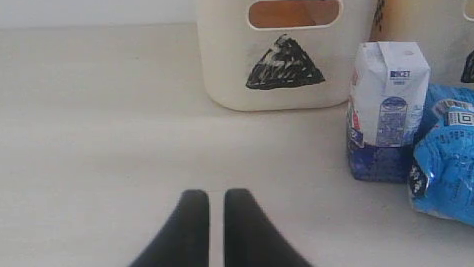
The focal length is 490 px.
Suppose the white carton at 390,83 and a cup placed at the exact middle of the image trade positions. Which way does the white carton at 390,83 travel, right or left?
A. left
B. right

A.

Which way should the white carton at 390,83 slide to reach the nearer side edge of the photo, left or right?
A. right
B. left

A.

